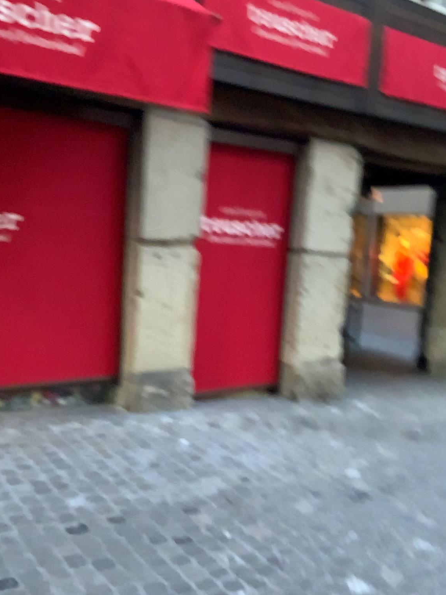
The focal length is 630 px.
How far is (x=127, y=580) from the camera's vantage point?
242 cm

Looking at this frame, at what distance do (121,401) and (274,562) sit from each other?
2.18 metres

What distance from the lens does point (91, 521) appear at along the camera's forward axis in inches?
112

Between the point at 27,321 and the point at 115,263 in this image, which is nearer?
the point at 27,321

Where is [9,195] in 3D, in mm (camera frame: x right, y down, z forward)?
(-1394, -667, 4119)

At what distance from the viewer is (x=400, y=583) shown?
2.66 meters

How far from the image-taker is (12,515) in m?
2.82

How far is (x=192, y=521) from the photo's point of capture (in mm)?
2974

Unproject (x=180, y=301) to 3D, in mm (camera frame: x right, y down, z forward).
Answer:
(-331, 29, 4875)

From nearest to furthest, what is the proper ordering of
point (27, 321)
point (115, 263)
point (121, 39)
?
point (121, 39) → point (27, 321) → point (115, 263)

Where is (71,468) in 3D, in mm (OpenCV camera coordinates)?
(-822, 928, 3422)

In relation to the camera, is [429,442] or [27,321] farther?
[429,442]

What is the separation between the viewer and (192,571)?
2.53m

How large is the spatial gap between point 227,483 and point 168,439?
0.72 m

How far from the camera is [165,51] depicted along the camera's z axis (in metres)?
3.63

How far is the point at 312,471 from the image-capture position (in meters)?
3.86

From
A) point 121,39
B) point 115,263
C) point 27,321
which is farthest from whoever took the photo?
point 115,263

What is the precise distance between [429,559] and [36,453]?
2.14 meters

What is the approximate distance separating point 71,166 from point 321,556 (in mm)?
2990

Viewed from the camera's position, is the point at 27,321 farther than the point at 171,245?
No

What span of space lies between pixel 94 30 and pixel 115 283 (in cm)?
185

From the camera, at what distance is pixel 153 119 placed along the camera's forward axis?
4489mm

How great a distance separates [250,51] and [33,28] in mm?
2016
